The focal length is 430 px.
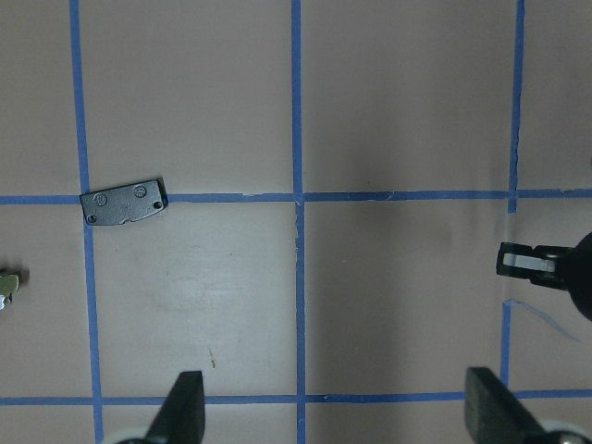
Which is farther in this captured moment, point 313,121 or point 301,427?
point 301,427

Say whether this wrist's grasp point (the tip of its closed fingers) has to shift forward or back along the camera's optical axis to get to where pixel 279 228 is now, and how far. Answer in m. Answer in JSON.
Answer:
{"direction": "forward", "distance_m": 0.327}

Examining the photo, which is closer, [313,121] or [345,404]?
[313,121]

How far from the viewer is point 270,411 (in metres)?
0.51

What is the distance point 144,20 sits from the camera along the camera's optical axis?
0.46 metres

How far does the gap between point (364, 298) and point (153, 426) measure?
40.3 cm

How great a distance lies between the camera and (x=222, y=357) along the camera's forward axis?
503 millimetres

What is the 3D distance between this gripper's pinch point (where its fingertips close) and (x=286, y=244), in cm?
33.2

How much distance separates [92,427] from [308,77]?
481 mm

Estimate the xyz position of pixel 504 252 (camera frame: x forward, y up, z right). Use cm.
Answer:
(38.7, -2.6, 18.6)

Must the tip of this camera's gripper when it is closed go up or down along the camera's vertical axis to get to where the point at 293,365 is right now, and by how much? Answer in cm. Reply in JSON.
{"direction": "down", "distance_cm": 11.0}

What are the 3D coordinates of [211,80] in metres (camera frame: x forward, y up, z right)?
(0.469, 0.156, -0.095)

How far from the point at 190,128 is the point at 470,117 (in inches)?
12.24

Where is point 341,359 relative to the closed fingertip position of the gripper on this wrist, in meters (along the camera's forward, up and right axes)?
(0.344, -0.102, 0.038)

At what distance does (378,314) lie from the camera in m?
0.50

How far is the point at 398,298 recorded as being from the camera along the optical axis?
49.7 centimetres

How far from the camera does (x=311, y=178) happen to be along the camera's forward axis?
0.48m

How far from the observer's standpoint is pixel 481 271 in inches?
19.46

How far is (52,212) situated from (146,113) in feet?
0.51

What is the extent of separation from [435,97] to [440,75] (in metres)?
0.02

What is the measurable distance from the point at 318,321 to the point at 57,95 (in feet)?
1.26

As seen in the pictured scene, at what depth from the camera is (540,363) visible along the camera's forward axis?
50.7 cm

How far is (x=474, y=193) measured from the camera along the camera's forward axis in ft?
1.59

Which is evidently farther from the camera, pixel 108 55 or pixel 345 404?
pixel 345 404

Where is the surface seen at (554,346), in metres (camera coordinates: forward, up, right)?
(0.505, -0.145, 0.302)
